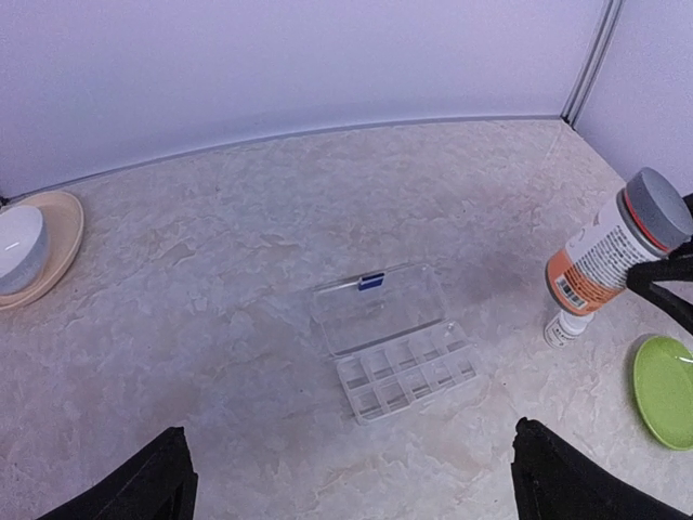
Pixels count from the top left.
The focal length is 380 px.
Relative to the white bottle near (566,325), the grey-capped orange-labelled bottle near (643,222) in camera depth is closer.
The answer for where the grey-capped orange-labelled bottle near (643,222) is vertically in the image relative to the white bottle near (566,325) is up.
With respect to the fingertips, the white bottle near (566,325) shows up on the right side of the frame.
